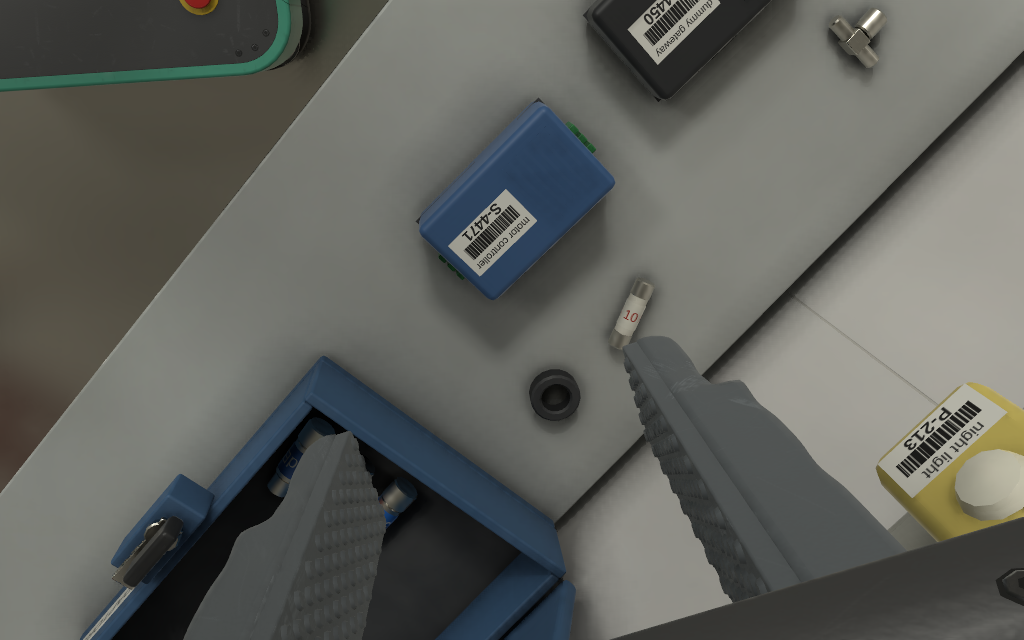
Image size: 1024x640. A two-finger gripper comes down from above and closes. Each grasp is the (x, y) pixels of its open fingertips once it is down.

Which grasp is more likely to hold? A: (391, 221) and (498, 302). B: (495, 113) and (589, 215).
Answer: B

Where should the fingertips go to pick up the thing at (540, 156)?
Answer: [[462, 147], [559, 244]]

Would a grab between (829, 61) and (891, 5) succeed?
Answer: Yes

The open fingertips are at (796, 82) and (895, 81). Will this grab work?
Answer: No

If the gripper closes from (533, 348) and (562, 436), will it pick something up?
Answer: Yes

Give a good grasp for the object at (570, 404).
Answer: [[515, 404], [590, 379]]

